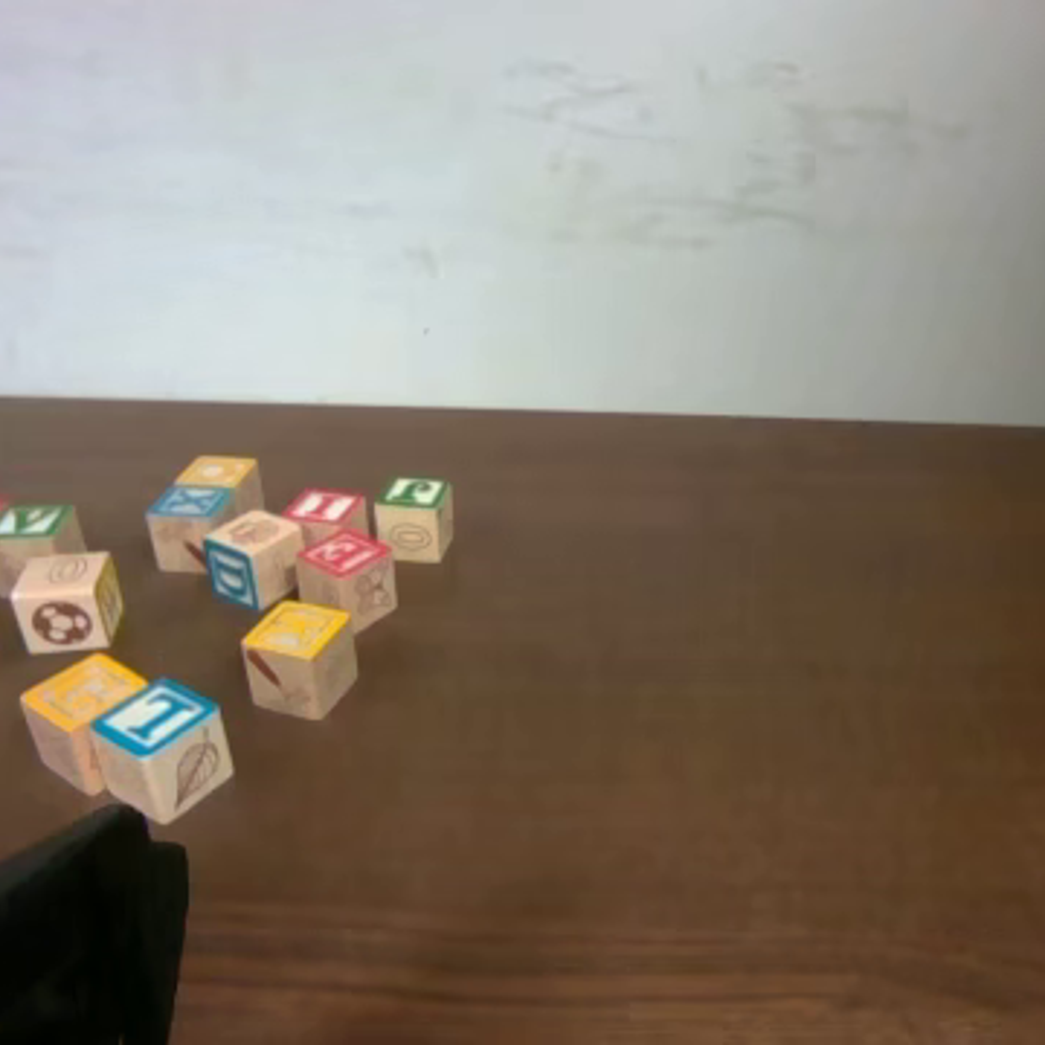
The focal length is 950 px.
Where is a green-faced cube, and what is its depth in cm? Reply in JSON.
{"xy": [413, 509], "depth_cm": 44.2}
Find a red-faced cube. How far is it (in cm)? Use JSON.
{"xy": [349, 579], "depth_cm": 39.3}
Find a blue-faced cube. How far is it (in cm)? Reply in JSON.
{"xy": [161, 744], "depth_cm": 30.1}
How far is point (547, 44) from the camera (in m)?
0.518
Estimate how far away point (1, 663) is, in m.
0.378
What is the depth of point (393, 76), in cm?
52.3
